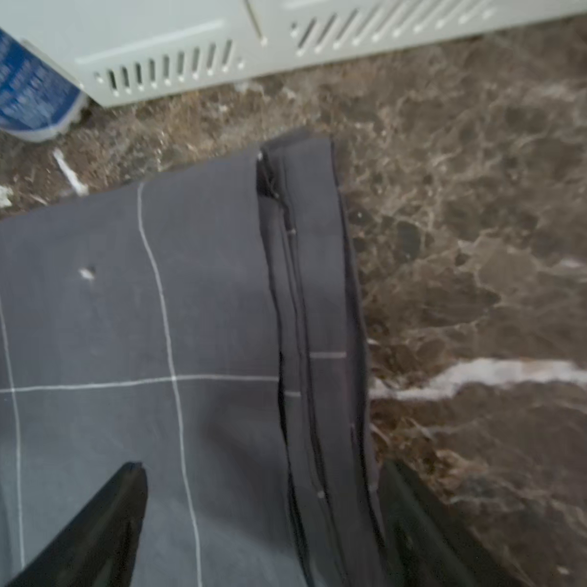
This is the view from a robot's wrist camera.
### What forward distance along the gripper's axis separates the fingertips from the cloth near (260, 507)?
Roughly 0.8 centimeters

